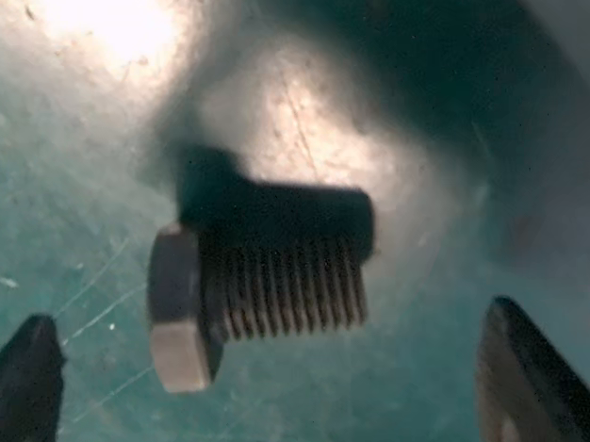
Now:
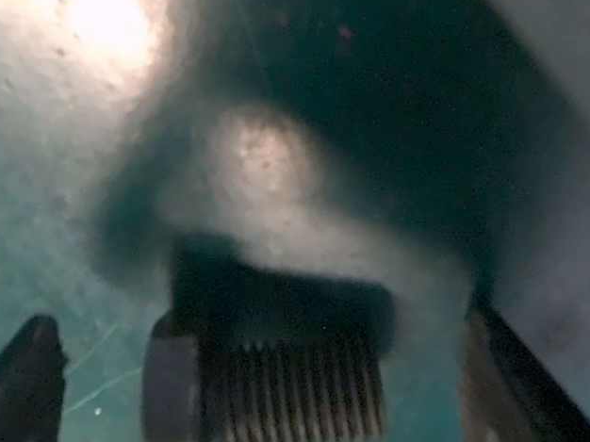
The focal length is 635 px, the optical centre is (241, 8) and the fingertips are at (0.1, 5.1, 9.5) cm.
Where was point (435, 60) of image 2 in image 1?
out of view
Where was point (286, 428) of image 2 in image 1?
[278, 315]
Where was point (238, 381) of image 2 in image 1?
[234, 270]
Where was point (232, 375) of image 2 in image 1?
[228, 265]
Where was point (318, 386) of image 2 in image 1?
[305, 279]
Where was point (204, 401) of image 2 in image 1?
[203, 288]
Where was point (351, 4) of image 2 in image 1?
out of view
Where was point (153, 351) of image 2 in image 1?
[157, 256]
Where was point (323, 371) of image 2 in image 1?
[310, 266]
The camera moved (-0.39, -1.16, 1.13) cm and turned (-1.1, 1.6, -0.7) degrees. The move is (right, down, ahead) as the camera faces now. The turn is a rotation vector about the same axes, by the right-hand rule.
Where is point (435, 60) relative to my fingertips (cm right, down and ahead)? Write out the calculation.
Same point in image 1: out of view, so can't triangulate
Depth ≈ 7.8 cm
Right of the camera = (x − centre x) × depth / focal length = (435 − 241) × 7.8 / 635 = 2.4 cm
Down from the camera = (y − centre y) × depth / focal length = (60 − 8) × 7.8 / 635 = 0.6 cm
Offset = (right, down, depth) − fingertips = (2.4, 0.6, 7.8) − (0.1, 5.1, 9.5) = (2.3, -4.5, -1.7) cm
Between the fingers? no
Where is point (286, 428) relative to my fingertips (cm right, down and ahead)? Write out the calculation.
Same point in image 1: (278, 315)
Lens distortion: small
Corrected for the turn = (278, 315) rotated by (1.1, -1.6, 0.7) degrees = (256, 300)
Parallax in y = 300 − 428 = -128 px
Pixels from centre = 300 − 8 = 292 px
Depth = (focal length × move down − pixels from centre × move ahead) / parallax = (635 × (-1.16) − 292 × 1.13) / (-128) = (-736.6 − 329.96) / (-128) = -1066.56 / (-128) = 8.3 cm
Right of the camera ≈ 0.6 cm
Down from the camera ≈ 5.2 cm
Offset = (right, down, depth) − fingertips = (0.6, 5.2, 8.3) − (0.1, 5.1, 9.5) = (0.5, 0.1, -1.2) cm
Between the fingers? yes
